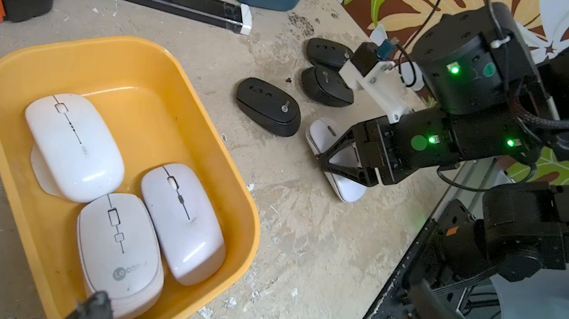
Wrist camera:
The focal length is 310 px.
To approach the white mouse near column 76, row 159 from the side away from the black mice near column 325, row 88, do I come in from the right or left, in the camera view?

Left

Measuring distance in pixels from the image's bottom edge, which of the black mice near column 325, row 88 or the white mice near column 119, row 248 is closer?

The white mice

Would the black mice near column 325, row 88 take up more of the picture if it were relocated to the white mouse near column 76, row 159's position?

Yes

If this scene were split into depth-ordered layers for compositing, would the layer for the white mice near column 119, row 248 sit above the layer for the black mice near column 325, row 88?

Yes

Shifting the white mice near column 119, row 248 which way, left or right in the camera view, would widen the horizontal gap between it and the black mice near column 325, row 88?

Left

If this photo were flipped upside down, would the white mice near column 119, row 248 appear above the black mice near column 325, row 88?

Yes

